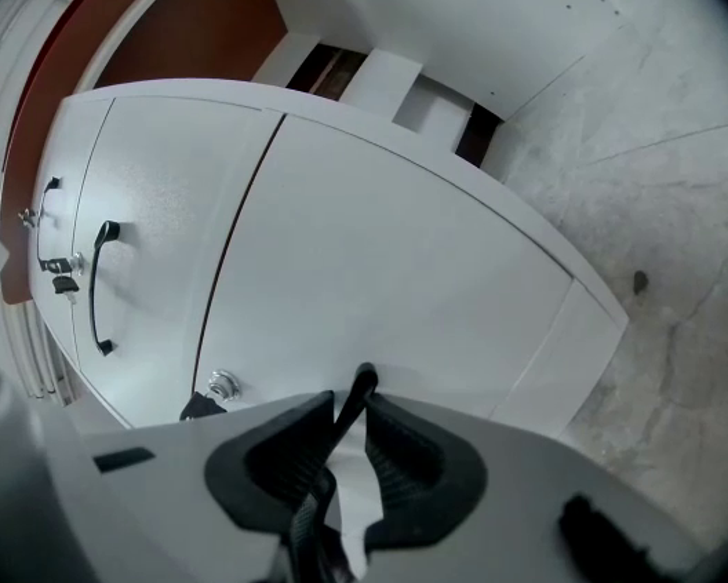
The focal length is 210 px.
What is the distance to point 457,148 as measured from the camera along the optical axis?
1.759ft

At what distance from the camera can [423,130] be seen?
1.734ft

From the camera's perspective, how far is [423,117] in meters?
0.521

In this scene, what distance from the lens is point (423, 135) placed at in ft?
1.744

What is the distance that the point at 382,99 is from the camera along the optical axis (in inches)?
16.40

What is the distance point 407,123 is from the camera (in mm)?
526

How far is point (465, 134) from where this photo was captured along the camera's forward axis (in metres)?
0.527
